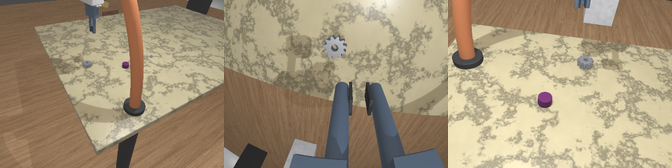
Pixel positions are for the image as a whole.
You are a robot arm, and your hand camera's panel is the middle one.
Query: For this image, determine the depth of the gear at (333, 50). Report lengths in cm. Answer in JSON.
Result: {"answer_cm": 29.2}
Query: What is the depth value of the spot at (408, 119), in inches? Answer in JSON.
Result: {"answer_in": 49.1}
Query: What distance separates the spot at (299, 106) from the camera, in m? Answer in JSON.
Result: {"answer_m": 1.310}
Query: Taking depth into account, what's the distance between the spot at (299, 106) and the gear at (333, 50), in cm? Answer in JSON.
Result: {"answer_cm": 112.4}
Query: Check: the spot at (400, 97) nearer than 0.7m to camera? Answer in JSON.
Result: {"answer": true}
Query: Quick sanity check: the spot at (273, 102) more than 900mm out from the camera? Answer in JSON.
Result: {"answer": true}
